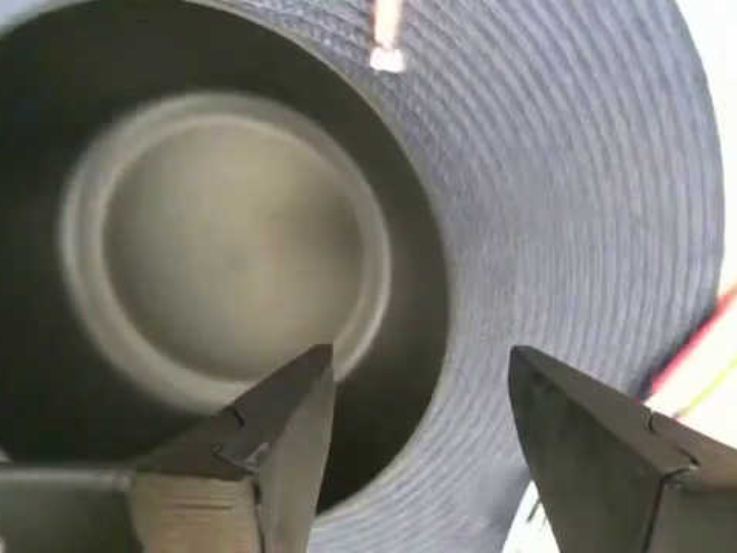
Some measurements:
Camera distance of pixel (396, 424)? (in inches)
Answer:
7.2 inches
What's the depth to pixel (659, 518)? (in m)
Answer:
0.055 metres
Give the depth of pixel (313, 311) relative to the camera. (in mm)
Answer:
213 millimetres
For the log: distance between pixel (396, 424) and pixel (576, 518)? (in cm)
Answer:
11.5 centimetres
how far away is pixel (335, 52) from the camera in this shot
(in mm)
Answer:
185 millimetres
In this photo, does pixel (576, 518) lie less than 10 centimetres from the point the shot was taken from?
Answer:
Yes
